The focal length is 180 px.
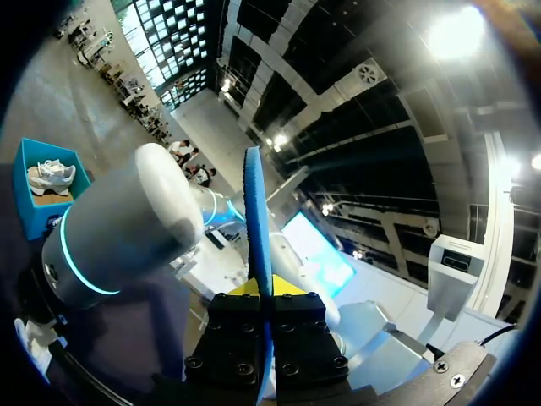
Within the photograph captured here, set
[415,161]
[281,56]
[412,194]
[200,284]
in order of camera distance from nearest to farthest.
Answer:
[200,284]
[415,161]
[412,194]
[281,56]

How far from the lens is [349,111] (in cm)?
353.4

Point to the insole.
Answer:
[256, 221]

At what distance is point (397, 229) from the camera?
4.318m

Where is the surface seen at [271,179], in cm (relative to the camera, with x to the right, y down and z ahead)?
(12.6, -121.5, 782.5)

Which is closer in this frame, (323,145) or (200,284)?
(200,284)

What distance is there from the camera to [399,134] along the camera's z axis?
2.812 metres

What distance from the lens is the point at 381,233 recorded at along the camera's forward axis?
505.3 cm

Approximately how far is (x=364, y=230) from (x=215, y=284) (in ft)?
17.526

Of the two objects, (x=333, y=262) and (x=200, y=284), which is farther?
(x=200, y=284)

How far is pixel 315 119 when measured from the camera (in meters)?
4.545

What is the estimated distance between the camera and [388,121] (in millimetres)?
2848

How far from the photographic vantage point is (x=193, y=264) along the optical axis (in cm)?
139.6

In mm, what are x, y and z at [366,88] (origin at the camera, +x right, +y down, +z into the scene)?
(1992, -2429, 2649)

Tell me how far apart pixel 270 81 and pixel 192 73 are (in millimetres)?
4019

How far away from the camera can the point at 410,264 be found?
4353mm

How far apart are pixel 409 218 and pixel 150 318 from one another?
5349 mm

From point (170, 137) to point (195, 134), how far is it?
1.170 meters
